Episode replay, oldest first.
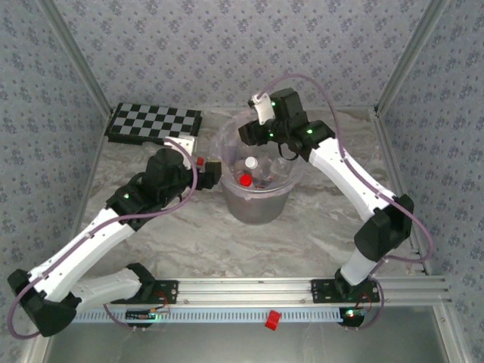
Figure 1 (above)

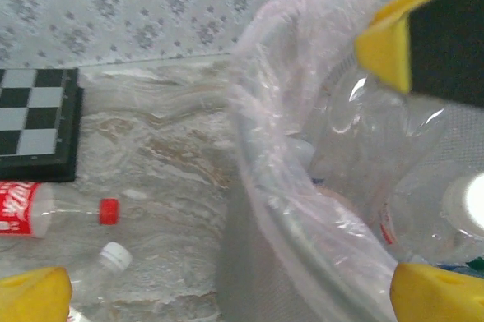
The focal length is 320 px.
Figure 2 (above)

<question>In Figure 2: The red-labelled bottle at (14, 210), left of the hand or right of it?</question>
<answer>left</answer>
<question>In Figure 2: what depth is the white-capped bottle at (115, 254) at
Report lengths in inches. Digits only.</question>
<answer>12.9</answer>
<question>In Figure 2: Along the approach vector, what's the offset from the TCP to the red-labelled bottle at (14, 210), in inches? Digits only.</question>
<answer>8.0</answer>
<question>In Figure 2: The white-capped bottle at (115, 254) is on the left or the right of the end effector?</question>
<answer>left</answer>
